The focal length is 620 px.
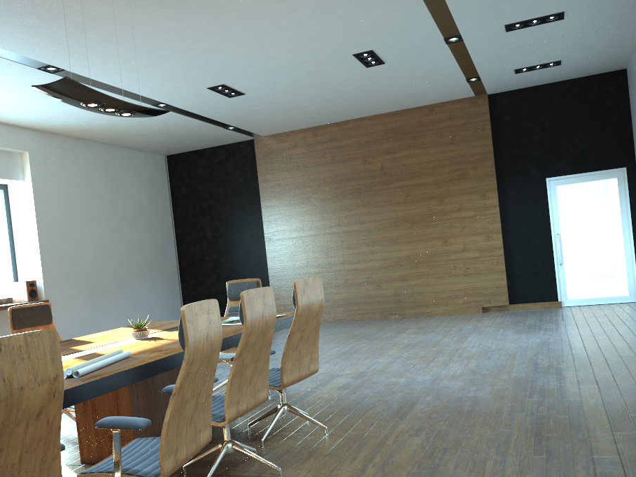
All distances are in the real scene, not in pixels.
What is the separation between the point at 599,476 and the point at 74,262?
8943 millimetres

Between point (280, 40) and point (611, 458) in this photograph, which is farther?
point (280, 40)

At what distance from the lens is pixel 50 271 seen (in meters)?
9.65

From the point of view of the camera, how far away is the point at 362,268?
11.5m

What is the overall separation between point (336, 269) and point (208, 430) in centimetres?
863

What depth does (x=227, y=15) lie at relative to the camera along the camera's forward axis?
6.17 metres

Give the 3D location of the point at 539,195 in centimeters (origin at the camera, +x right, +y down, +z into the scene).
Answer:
(371, -72, 1048)

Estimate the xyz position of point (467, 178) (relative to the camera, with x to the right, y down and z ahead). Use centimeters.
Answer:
(258, -103, 1079)

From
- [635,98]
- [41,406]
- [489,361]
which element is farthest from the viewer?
[635,98]

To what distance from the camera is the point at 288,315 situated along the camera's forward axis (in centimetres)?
523

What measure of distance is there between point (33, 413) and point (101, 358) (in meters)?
1.34

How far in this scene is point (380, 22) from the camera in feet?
22.4

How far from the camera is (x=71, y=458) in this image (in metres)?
4.41

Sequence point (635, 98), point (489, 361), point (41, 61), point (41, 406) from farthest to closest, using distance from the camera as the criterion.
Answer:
point (635, 98), point (41, 61), point (489, 361), point (41, 406)

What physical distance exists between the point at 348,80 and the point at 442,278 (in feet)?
13.1

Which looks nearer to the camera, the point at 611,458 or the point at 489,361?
the point at 611,458

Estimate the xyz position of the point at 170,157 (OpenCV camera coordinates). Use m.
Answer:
(-3.08, -1.68, 12.99)

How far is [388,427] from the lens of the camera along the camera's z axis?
172 inches

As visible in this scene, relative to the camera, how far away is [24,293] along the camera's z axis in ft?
30.4

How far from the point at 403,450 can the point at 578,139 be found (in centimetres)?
799

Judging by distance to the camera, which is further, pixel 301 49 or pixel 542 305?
pixel 542 305

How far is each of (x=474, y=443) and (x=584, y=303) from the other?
23.8ft

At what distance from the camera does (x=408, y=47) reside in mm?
7757
